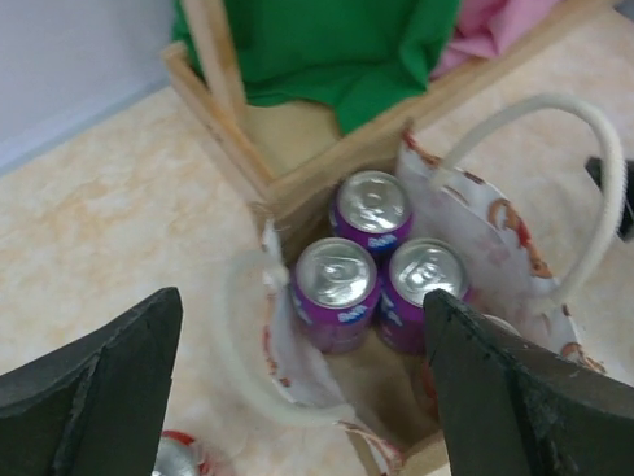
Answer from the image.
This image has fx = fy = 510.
In this picture, how far from the camera is the canvas bag near (468, 238)? Answer in m. -> From the lens, the canvas bag near (468, 238) is about 0.38 meters away.
Distance from camera to pixel (324, 297): does it exceed 0.7 meters? Write 1 for yes and 0 for no. -> 0
what's the real distance pixel (245, 206) to the canvas bag near (468, 238)
Answer in m. -> The distance separating pixel (245, 206) and the canvas bag near (468, 238) is roughly 0.23 meters.
Depth of pixel (540, 36) from the viewer? Answer in m. -> Pixel (540, 36) is at a depth of 0.56 meters.
